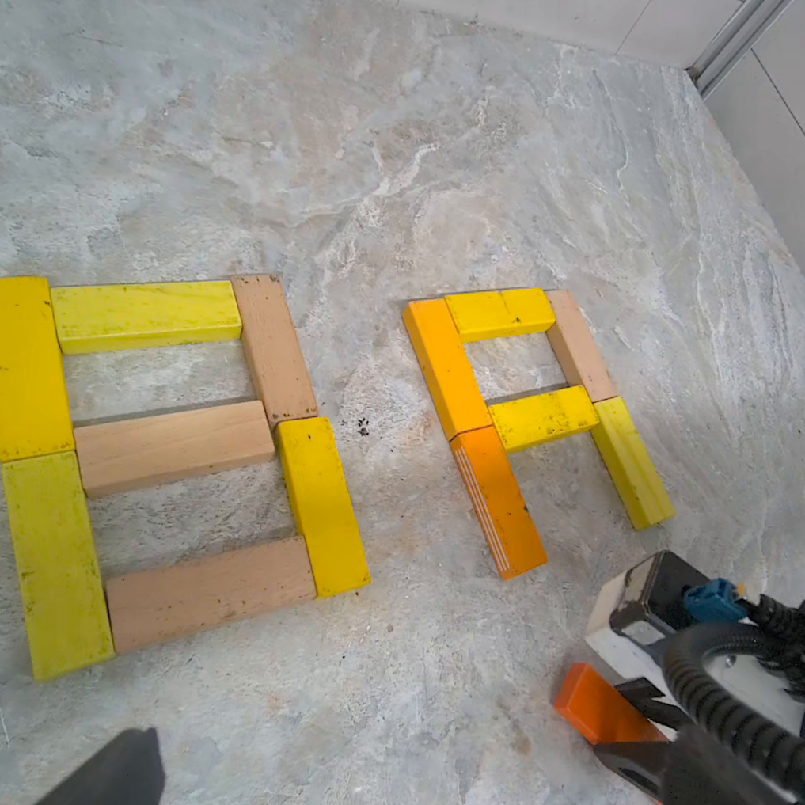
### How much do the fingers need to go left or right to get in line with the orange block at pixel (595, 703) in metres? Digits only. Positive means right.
0.101

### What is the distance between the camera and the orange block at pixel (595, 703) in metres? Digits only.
0.290

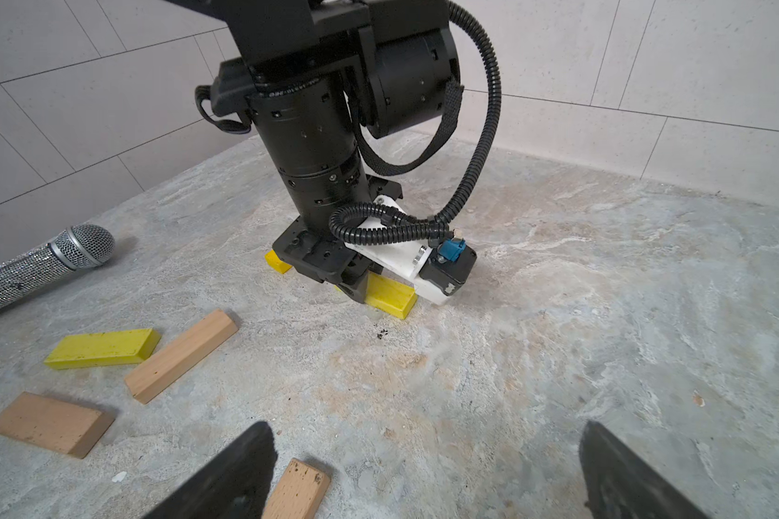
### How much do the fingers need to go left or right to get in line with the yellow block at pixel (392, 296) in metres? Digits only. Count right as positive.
-0.031

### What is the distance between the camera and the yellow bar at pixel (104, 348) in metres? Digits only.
0.301

